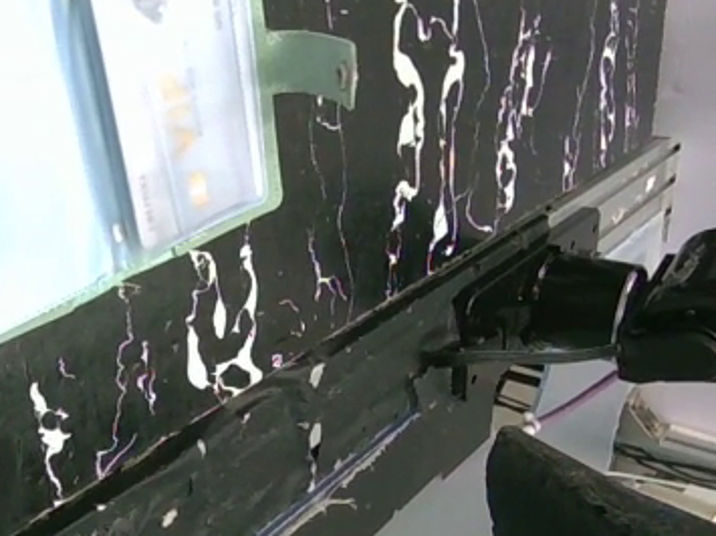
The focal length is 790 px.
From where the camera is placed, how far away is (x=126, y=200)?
234 millimetres

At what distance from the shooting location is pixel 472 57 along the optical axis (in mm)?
417

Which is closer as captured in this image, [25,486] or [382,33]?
[25,486]

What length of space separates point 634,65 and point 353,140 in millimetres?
363

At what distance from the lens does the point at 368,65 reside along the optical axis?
0.343 meters

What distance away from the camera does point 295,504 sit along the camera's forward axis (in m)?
0.357

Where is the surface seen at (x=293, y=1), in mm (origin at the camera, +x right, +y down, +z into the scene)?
(-24, -97, 295)

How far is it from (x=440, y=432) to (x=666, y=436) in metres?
0.422

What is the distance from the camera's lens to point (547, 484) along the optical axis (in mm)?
118

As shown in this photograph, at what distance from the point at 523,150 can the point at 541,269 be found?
76 mm

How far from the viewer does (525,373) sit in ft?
1.820

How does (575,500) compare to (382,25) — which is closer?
(575,500)

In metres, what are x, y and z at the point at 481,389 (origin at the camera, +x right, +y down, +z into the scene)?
(0.075, 0.076, 0.497)

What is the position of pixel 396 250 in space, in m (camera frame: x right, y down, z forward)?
(0.017, -0.008, 0.388)

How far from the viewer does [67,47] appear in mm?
209

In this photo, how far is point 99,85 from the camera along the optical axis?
0.219 meters

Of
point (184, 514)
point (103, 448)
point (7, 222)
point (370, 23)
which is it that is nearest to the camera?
point (7, 222)

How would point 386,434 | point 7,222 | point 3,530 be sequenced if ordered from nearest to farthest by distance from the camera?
1. point 3,530
2. point 7,222
3. point 386,434

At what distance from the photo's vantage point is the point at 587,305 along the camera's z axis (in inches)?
19.60

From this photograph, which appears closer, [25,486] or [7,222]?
[7,222]

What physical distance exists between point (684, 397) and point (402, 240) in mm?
519

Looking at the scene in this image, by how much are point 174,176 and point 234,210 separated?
1.27 inches

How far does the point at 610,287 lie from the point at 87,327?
344 millimetres
